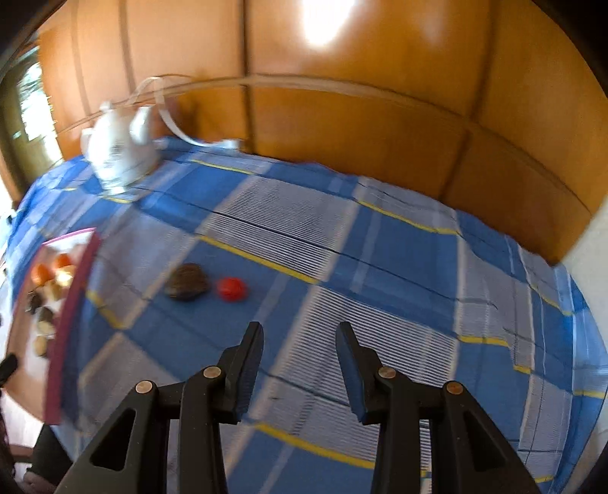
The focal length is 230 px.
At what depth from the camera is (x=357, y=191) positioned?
0.351m

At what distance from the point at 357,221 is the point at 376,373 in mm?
261

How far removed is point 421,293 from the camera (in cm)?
24.7

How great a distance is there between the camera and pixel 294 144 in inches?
15.83

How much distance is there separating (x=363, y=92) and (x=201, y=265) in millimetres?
347

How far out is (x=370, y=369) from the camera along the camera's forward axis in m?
0.079

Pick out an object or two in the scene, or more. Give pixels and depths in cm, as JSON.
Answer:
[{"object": "small red fruit", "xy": [232, 290], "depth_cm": 22.6}, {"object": "blue checked cloth", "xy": [380, 266], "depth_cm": 26.8}, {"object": "dark brown fruit", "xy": [187, 282], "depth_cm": 22.4}]

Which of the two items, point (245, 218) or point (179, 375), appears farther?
point (245, 218)

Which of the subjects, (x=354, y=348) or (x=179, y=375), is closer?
(x=354, y=348)

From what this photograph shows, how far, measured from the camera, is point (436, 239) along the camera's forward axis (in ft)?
0.966

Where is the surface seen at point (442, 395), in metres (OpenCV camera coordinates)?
(0.050, 0.046, 0.061)

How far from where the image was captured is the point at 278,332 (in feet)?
0.721

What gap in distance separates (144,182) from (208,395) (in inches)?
18.65

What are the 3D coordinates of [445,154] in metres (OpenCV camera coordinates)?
(0.242, -0.183, 0.299)

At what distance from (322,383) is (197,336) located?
12.9cm

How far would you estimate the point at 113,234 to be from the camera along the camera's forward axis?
0.273 meters

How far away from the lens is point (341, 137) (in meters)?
0.358

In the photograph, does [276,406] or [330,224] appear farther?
[330,224]
